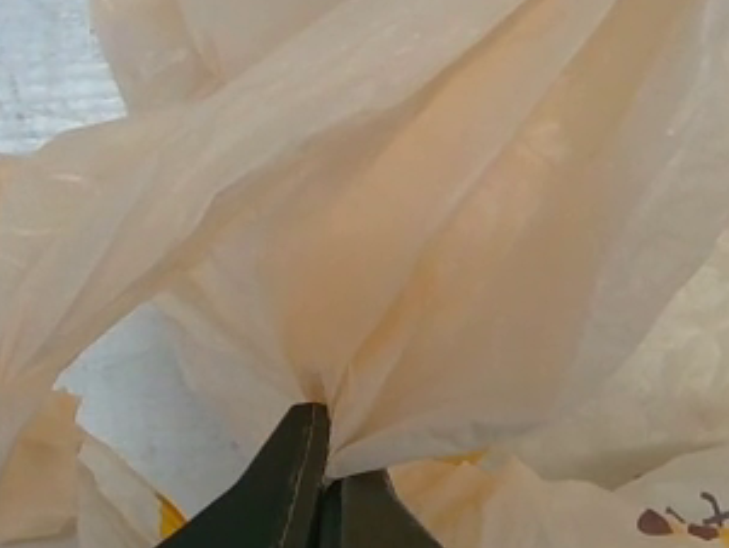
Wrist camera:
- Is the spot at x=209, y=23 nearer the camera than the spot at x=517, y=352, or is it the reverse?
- the spot at x=517, y=352
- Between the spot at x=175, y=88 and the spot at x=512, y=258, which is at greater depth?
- the spot at x=175, y=88
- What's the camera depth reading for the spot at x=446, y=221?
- around 15.1 cm
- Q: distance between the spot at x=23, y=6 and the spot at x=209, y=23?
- around 5.4 cm
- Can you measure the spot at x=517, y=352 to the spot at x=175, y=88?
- around 12.7 cm
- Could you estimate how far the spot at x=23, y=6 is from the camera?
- around 24.5 cm
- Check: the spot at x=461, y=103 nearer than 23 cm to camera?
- yes
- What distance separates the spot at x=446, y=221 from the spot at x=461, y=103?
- around 2.0 cm
